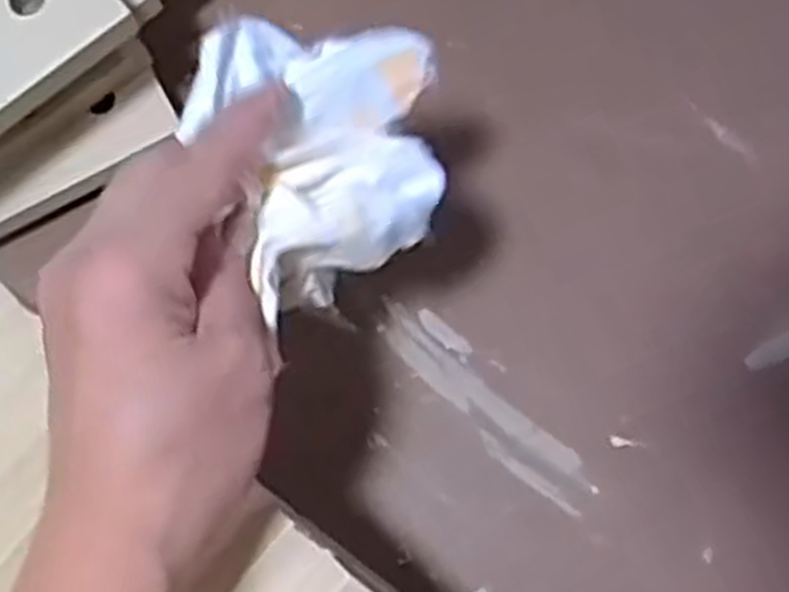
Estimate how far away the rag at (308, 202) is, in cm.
32.5
